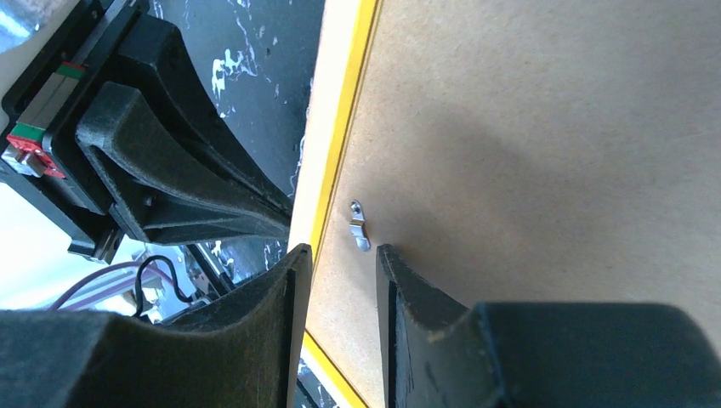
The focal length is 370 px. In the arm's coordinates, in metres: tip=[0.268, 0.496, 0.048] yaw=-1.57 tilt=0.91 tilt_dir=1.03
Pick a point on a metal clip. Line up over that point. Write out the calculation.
Metal clip: pixel (359, 217)
Spot straight below the gripper: (364, 240)
Offset right in the picture ≈ -0.005 m
Offset up in the picture ≈ 0.009 m
Picture right, in the arm's axes = (cos(yaw), sin(yaw)) = (cos(-1.57), sin(-1.57)) = (0.001, -1.000)
Picture up, in the arm's axes = (-sin(yaw), cos(yaw)) = (1.000, 0.001)
Move = offset right × picture right + offset up × picture up = -0.005 × (0.001, -1.000) + 0.009 × (1.000, 0.001) = (0.009, 0.005) m
New position = tip + move = (0.268, 0.496) + (0.009, 0.005) = (0.277, 0.501) m
Length of the move = √(0.009² + 0.005²) = 0.010 m
Already lined up (within 0.02 m)? 0.010 < 0.02, so yes
